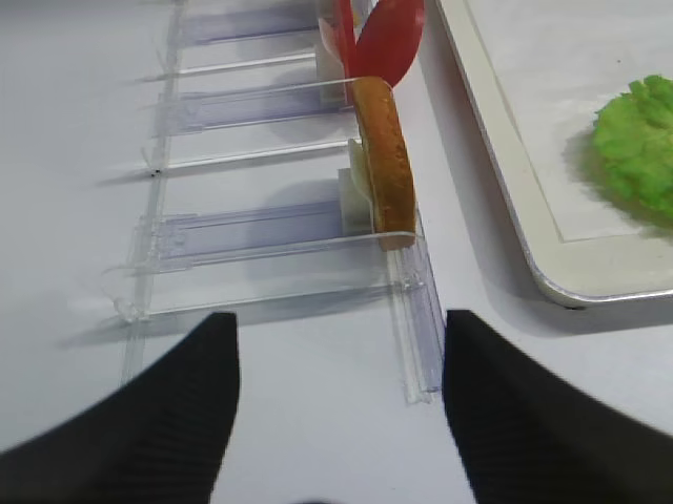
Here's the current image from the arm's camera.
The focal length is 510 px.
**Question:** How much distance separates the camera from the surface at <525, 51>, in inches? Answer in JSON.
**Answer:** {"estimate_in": 16.5}

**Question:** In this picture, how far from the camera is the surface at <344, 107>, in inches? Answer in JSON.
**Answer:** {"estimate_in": 15.9}

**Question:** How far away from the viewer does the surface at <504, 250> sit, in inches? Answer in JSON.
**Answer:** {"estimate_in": 12.6}

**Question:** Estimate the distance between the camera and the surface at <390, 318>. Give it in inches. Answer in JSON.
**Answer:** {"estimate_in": 11.9}

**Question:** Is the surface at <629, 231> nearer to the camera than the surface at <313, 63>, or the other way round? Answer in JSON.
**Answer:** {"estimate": "surface at <629, 231>"}

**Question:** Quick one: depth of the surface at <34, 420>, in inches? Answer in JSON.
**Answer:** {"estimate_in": 11.2}

